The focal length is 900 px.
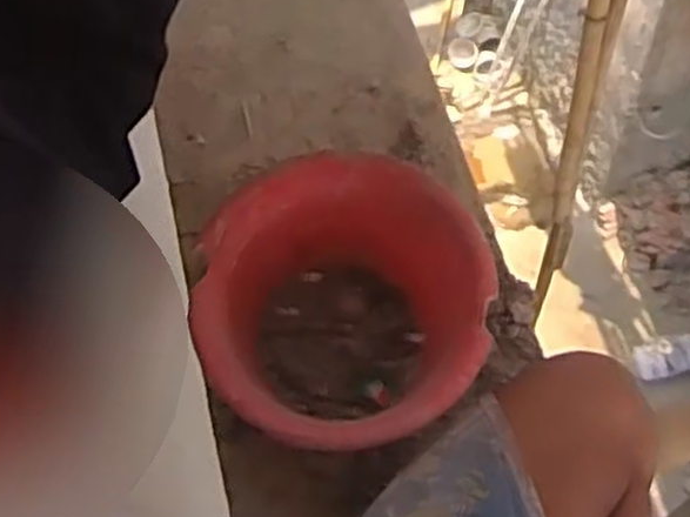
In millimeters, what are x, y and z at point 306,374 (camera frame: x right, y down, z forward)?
(-38, 114, 899)

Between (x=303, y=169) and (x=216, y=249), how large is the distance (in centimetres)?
10.4

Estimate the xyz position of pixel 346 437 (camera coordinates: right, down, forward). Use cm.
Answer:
(0.1, 14.6, 74.3)

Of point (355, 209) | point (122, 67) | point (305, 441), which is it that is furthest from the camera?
point (355, 209)

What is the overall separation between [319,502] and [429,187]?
31.6cm

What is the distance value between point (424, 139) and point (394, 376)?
0.315 meters

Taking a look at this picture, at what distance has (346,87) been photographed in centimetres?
109.5

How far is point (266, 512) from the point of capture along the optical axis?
0.836m

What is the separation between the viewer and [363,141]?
40.98 inches

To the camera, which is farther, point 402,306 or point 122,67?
point 402,306

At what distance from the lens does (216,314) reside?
76.5cm

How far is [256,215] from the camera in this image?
2.657ft

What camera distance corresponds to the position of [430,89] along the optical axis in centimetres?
110.4

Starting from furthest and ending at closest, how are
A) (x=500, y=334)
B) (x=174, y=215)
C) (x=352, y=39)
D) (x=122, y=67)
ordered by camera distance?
(x=352, y=39) → (x=174, y=215) → (x=500, y=334) → (x=122, y=67)

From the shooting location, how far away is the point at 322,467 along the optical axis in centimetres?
88.8

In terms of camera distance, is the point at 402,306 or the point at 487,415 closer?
the point at 487,415

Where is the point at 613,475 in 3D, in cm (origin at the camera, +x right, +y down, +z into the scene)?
(20.9, 16.9, 70.4)

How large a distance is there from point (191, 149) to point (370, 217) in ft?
1.072

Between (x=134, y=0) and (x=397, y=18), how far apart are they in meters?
0.917

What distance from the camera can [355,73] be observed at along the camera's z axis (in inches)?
44.09

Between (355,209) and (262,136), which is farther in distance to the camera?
(262,136)

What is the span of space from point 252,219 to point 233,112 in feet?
1.036

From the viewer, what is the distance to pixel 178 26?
1.138m
